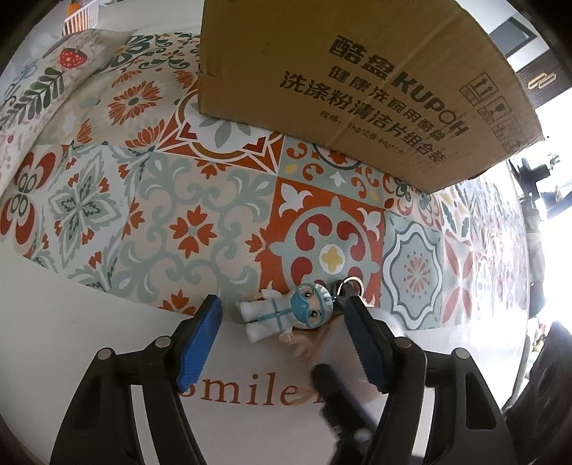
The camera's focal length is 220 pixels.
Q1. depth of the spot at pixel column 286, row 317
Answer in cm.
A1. 11.0cm.

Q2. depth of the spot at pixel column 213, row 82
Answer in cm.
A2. 10.5cm.

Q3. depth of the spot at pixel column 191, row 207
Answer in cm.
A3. 12.8cm.

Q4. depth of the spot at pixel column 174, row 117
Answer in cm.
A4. 13.4cm.

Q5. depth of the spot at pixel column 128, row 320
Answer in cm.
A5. 10.3cm.

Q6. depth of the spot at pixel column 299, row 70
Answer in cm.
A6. 9.4cm.

